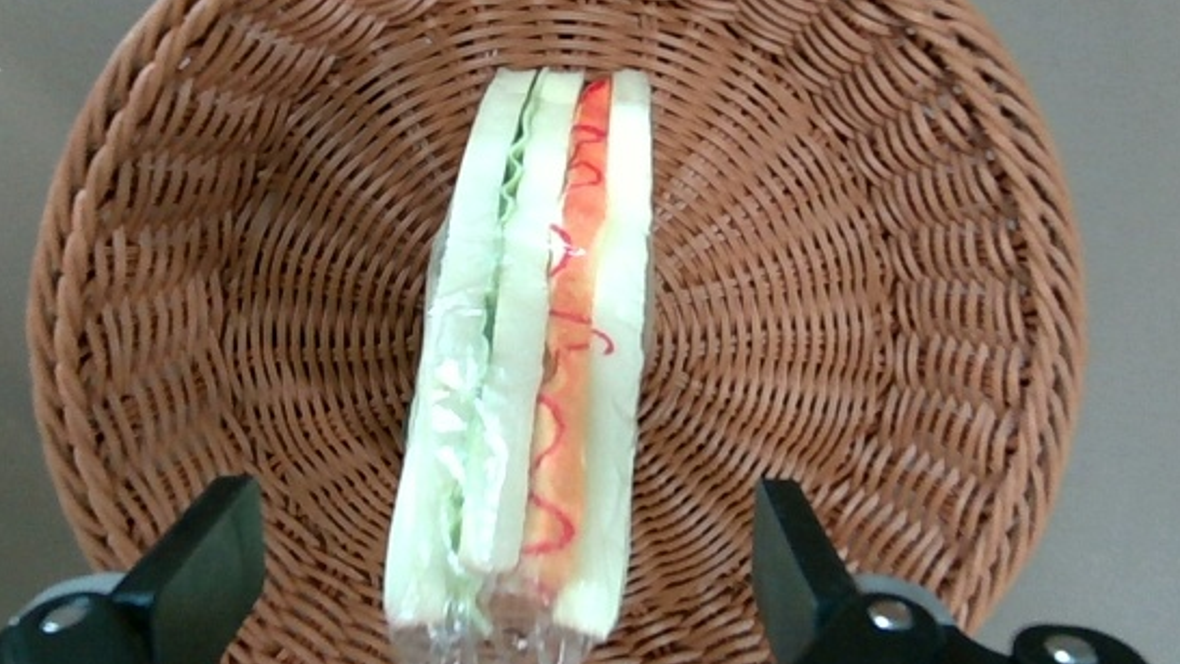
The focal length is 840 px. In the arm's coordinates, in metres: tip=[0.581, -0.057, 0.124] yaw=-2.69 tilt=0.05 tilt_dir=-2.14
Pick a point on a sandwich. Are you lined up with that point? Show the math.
Sandwich: pixel (530, 386)
Going straight down, the gripper lands at: (515, 475)
Error right in the picture ≈ 0.003 m
Error up in the picture ≈ 0.014 m
Picture right, in the arm's axes = (cos(yaw), sin(yaw)) = (cos(-2.69), sin(-2.69)) = (-0.900, -0.436)
Picture up, in the arm's axes = (-sin(yaw), cos(yaw)) = (0.436, -0.900)
Move = error right × picture right + error up × picture up = 0.003 × (-0.900, -0.436) + 0.014 × (0.436, -0.900) = (0.003, -0.014) m
New position = tip + move = (0.581, -0.057) + (0.003, -0.014) = (0.584, -0.071) m
Distance to move = √(0.003² + (-0.014)²) = 0.014 m
Lined up (within 0.02 m)? 0.014 < 0.02, so yes
